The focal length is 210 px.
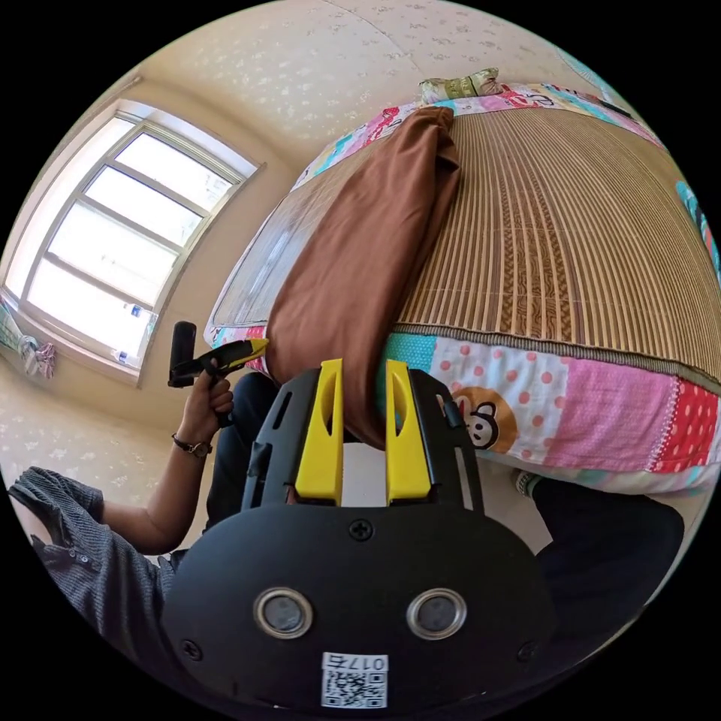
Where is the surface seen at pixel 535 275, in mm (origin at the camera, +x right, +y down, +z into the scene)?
(138, -71, 120)

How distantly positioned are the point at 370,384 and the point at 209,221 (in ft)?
5.085

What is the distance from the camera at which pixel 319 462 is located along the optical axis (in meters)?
0.067

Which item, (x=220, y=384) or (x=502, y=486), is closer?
(x=220, y=384)

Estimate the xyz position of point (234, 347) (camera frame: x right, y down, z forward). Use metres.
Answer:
(-0.180, -0.029, 0.276)

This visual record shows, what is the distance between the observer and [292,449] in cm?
7.0

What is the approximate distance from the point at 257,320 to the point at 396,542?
460 mm

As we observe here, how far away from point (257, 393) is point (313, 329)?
0.668 feet

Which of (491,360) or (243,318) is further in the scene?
(243,318)

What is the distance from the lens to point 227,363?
0.888ft

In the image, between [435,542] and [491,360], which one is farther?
[491,360]

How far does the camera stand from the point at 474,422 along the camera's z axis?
13.2 centimetres

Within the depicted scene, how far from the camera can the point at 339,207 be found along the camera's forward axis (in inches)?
13.81

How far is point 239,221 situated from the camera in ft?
3.497

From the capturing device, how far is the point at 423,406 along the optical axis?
3.39 inches

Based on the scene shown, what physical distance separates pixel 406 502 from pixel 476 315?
139 mm

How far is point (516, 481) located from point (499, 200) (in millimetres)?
669

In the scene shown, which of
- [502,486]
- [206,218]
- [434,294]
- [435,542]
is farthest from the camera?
[206,218]

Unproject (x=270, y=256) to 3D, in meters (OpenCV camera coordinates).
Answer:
(-0.264, -0.334, 0.554)

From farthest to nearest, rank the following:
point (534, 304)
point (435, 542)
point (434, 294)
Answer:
point (434, 294) → point (534, 304) → point (435, 542)

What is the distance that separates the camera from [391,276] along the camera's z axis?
194 mm

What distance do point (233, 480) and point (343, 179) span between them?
75.3cm

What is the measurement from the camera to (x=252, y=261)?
67.0cm
